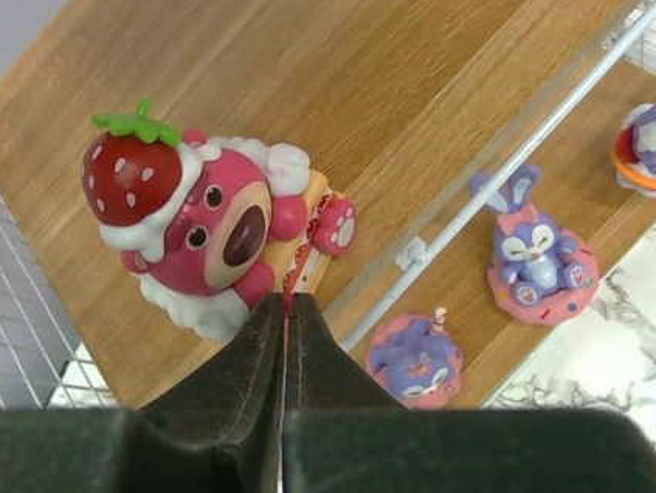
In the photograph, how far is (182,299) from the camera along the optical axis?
0.483 feet

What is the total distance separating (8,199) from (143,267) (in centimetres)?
13.5

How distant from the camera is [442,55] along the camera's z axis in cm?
17.7

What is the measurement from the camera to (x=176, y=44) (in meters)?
0.222

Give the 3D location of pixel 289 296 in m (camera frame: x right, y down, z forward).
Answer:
(-0.009, 0.012, 0.143)

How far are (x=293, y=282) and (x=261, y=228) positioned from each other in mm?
19

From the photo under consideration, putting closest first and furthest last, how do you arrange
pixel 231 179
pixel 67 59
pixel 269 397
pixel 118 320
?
pixel 269 397
pixel 231 179
pixel 118 320
pixel 67 59

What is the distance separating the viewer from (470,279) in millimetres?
398

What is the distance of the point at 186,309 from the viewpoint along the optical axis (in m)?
0.148

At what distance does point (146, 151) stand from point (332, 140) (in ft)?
0.236

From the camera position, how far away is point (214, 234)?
0.439ft

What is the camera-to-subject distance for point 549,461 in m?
0.033

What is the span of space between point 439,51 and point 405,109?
0.065ft

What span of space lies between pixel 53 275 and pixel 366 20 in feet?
0.456

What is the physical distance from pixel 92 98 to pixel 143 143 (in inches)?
4.96

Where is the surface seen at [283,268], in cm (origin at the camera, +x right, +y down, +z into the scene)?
(-1.1, 0.6, 15.3)

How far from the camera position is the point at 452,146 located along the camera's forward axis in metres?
0.168

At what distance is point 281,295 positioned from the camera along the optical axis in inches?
5.64

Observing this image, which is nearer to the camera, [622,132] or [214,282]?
[214,282]

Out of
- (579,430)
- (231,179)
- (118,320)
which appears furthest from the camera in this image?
(118,320)

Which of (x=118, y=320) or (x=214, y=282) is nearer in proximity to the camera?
(x=214, y=282)

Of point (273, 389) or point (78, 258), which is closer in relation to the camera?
point (273, 389)

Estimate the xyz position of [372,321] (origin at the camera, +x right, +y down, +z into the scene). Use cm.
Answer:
(1.3, 2.1, 17.5)
